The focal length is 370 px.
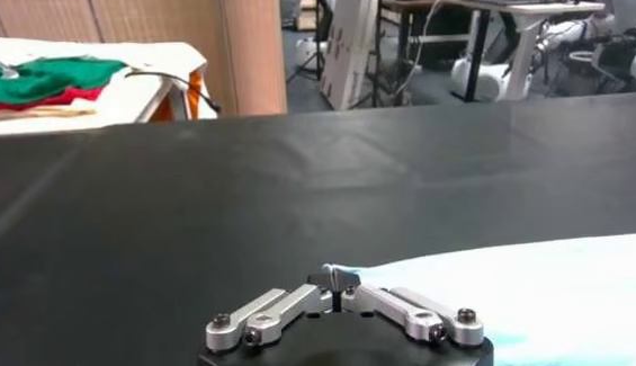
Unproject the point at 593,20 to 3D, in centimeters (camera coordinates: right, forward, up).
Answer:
(131.3, 175.8, 77.0)

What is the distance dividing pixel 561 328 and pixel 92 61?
2.444ft

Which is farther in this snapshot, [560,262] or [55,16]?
[55,16]

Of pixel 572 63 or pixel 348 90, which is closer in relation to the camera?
pixel 348 90

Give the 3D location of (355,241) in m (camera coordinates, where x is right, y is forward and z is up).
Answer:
(0.028, 0.277, -0.044)

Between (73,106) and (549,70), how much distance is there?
3.707 metres

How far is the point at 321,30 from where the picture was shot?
11.674 feet

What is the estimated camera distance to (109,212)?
316 mm

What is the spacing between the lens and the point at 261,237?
284mm

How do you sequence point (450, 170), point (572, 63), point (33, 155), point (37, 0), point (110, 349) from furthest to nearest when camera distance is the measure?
point (572, 63) → point (37, 0) → point (33, 155) → point (450, 170) → point (110, 349)

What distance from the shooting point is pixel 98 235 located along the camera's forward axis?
29.0 centimetres

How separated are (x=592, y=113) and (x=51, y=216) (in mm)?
618

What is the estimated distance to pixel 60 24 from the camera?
55.25 inches

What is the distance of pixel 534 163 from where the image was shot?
36.8 centimetres

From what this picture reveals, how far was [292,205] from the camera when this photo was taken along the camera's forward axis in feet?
1.043

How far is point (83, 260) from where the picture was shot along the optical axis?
0.265 metres

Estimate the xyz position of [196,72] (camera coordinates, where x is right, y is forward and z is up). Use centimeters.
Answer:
(-32.3, 98.5, 29.2)

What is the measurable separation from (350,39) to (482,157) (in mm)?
2132

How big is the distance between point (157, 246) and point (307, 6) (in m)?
5.367

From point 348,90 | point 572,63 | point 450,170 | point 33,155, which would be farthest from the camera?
point 572,63

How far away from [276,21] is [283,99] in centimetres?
27.8

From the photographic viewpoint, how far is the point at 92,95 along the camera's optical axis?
0.540 meters
